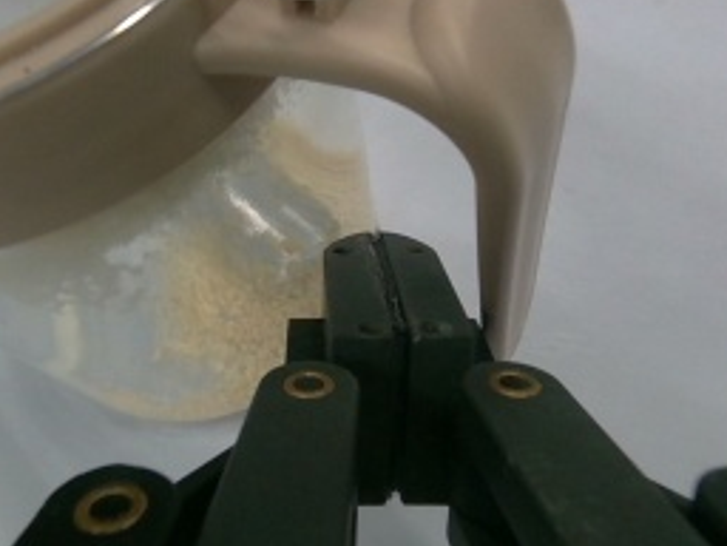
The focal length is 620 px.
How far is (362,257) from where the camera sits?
94 mm

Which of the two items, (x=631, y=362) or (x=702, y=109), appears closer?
(x=631, y=362)

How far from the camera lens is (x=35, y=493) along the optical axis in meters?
0.12

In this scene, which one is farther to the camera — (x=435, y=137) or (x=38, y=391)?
(x=435, y=137)

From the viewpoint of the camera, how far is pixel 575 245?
0.444 ft

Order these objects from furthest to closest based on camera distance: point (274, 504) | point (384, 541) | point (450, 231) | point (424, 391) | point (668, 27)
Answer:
point (668, 27) > point (450, 231) > point (384, 541) > point (424, 391) > point (274, 504)

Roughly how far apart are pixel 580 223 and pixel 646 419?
4.3 centimetres

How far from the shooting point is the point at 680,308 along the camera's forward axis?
4.99 inches

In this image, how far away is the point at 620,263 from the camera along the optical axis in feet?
0.43

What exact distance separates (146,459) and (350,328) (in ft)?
0.19

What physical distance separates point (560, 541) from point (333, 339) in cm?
3.5

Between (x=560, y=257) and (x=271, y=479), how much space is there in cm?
9.6

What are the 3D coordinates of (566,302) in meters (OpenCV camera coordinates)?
(0.041, 0.006, 0.130)

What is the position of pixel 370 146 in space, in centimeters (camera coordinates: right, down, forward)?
(0.2, -3.1, 15.1)

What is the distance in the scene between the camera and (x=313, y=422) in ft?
0.21

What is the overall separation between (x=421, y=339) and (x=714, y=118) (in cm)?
11.1

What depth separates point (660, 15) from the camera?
162 mm

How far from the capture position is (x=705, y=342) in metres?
0.12

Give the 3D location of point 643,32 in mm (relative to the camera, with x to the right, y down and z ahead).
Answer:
(71, -61, 160)

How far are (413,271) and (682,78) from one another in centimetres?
10.5

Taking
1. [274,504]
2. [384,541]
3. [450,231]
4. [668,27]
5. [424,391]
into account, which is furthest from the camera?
[668,27]

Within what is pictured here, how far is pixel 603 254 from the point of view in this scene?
0.13 meters

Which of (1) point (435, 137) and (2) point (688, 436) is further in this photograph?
(1) point (435, 137)
